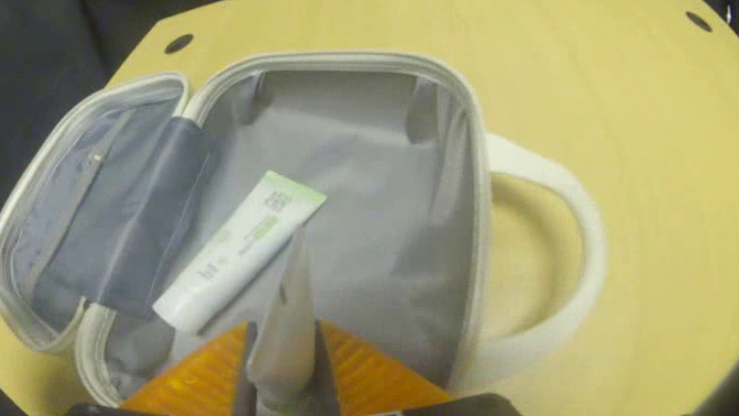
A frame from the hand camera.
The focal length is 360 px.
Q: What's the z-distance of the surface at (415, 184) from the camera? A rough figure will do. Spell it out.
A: Twenty-six centimetres
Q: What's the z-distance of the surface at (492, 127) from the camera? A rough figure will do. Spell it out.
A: Twenty-six centimetres
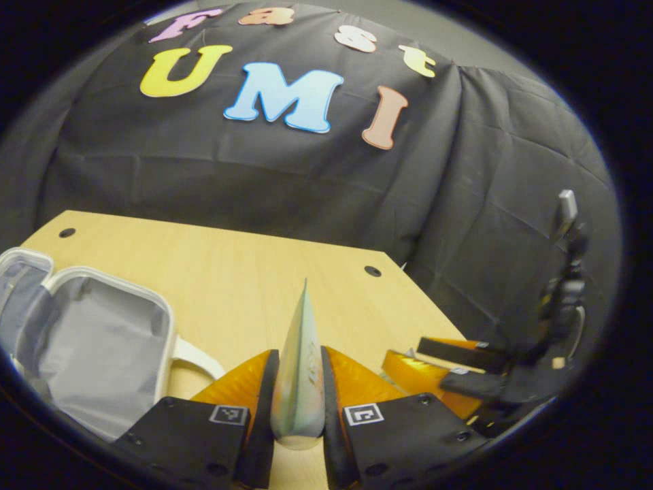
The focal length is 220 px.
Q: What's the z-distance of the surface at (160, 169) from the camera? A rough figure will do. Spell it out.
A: Fifty-seven centimetres
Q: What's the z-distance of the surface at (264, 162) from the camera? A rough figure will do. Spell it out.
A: Seventy centimetres
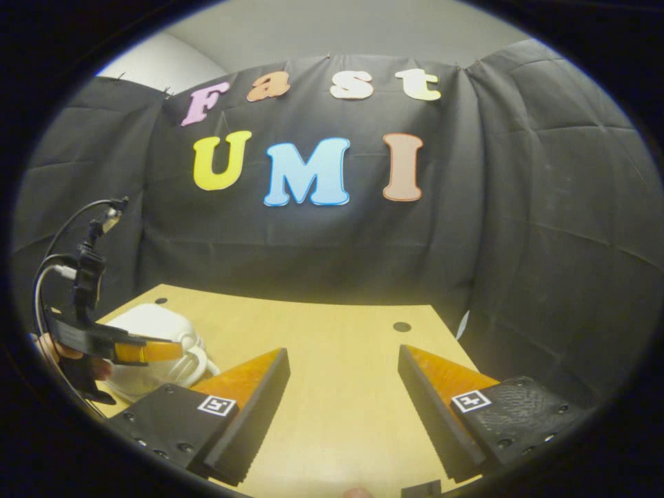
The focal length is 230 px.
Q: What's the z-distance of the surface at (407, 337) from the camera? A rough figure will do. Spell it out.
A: Fifty-one centimetres
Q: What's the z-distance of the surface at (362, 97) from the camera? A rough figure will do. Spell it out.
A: Sixty-six centimetres
